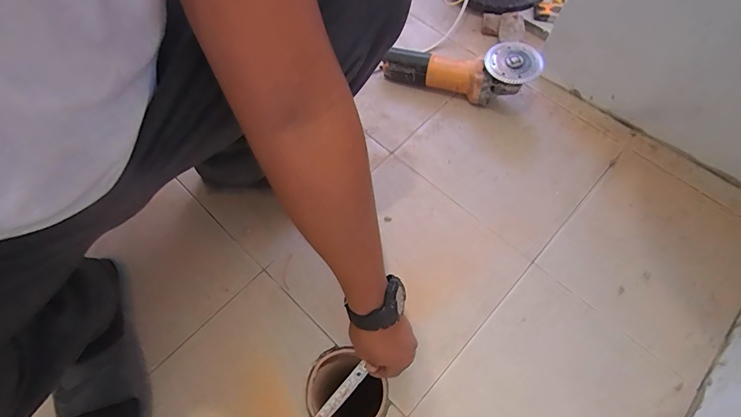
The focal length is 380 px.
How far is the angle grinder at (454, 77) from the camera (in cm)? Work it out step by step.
Endpoints: (383, 75), (544, 68)
True size ~ 29.8 cm
Size in the image = sqrt((544 - 383)**2 + (75 - 68)**2) = 161 px
Depth = focal length * true size / size in the image = 380 * 29.8 / 161 = 70.3 cm
